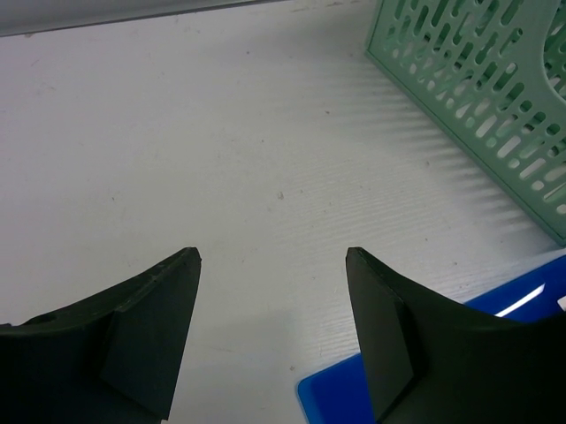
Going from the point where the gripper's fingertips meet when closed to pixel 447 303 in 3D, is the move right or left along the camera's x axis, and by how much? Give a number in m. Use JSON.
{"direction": "right", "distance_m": 0.046}

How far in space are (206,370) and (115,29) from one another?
13.75 inches

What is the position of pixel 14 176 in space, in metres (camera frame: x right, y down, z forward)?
(-0.225, -0.034, 0.284)

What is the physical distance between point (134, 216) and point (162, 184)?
0.034 metres

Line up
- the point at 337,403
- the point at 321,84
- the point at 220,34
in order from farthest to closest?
the point at 220,34, the point at 321,84, the point at 337,403

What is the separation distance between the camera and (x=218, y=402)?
21.9 centimetres

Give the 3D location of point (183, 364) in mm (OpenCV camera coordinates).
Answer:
(-68, 98, 228)

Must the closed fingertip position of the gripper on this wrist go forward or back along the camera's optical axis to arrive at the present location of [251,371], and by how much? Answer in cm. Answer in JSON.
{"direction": "forward", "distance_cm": 7.8}

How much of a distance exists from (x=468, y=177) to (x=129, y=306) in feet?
0.951

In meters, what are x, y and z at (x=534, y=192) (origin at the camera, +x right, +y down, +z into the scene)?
(0.194, -0.019, 0.266)

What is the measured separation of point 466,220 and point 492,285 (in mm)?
54

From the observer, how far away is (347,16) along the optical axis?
1.227 feet

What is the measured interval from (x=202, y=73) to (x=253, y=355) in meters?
0.262

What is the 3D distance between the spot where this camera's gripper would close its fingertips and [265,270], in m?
0.109

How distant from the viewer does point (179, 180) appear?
285 millimetres

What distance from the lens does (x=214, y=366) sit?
0.748 ft

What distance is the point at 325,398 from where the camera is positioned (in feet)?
0.720

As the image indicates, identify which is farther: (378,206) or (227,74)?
(227,74)

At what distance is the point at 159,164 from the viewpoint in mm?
291

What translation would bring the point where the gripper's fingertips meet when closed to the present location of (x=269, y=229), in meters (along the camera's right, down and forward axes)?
(-0.007, -0.007, 0.120)

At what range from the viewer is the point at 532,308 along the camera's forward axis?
0.243 meters

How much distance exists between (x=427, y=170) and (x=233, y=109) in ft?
0.592

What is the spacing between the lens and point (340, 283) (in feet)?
0.830

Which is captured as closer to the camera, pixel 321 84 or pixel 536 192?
pixel 536 192

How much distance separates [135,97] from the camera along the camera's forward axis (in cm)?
32.1

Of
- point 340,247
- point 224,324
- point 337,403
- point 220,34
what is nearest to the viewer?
point 337,403

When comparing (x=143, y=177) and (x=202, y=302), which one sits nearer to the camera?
(x=202, y=302)
